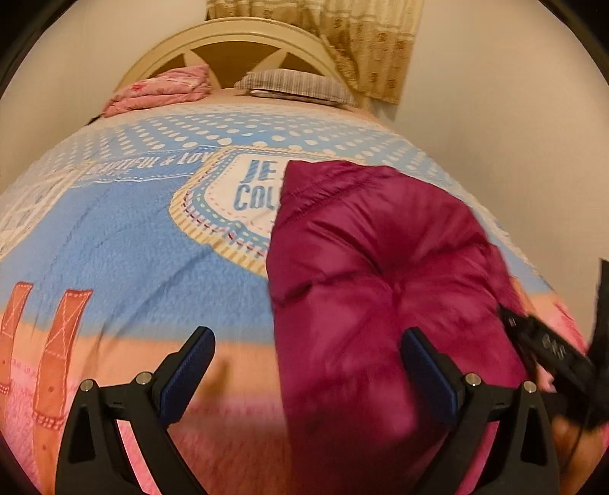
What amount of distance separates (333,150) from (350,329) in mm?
459

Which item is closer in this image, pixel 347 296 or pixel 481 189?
pixel 347 296

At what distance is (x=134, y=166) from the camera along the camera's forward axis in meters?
0.31

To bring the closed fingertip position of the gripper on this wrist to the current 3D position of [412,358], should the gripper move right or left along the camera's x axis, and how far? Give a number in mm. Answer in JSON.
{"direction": "right", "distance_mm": 47}

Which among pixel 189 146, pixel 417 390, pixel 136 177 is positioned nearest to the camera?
pixel 417 390

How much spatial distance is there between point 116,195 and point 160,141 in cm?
23.8

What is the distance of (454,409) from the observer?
5.4 centimetres

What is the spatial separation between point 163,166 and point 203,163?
0.238ft

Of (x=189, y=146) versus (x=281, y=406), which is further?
(x=189, y=146)

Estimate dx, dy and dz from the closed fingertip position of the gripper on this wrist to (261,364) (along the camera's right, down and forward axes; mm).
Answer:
(-30, 34, 16)

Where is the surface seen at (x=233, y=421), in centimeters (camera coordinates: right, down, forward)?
(-4.4, 9.7, 11.6)

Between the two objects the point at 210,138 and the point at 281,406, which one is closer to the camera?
the point at 281,406

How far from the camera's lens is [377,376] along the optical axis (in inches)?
3.67

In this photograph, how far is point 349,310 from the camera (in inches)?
4.68

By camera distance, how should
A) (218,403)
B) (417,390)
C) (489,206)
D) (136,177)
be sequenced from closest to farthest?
(417,390), (218,403), (136,177), (489,206)

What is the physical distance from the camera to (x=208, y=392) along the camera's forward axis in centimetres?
12.5

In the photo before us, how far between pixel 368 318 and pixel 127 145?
0.60 m

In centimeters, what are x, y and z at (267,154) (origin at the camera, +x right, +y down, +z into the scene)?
(-7.0, -19.8, 39.4)

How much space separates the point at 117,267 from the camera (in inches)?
6.67

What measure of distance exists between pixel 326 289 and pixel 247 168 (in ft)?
0.94

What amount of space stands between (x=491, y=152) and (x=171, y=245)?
1.60 m

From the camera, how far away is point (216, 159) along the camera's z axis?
35.0cm

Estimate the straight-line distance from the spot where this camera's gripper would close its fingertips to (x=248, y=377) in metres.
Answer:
0.06

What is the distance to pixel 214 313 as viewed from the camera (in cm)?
16.6

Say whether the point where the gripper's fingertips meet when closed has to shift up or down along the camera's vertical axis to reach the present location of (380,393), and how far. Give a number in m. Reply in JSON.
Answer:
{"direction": "down", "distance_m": 0.021}

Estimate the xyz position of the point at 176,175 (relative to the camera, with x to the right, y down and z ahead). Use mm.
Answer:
(-194, -131, 297)

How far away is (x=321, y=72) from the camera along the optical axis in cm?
111.0
